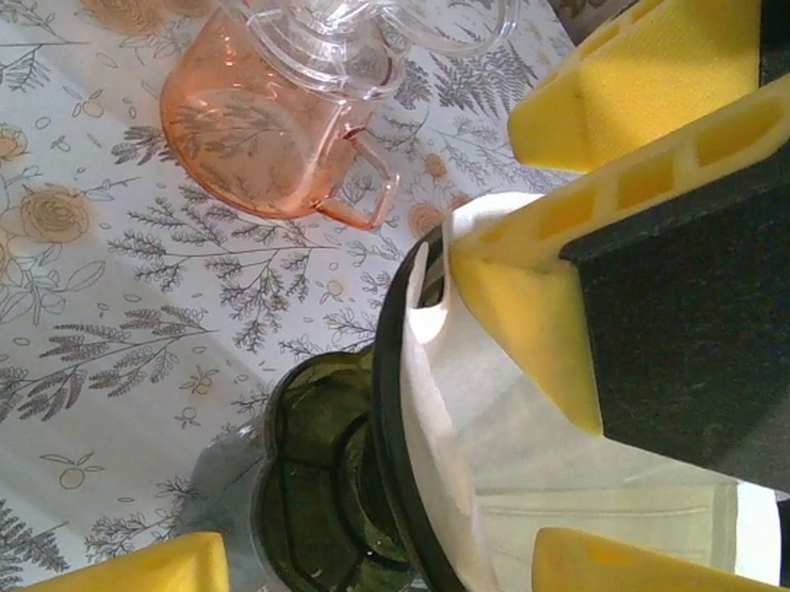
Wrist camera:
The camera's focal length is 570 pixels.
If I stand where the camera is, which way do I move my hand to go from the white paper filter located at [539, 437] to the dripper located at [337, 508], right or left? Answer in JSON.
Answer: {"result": "left"}
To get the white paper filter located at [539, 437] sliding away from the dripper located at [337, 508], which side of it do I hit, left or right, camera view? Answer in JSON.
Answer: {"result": "left"}
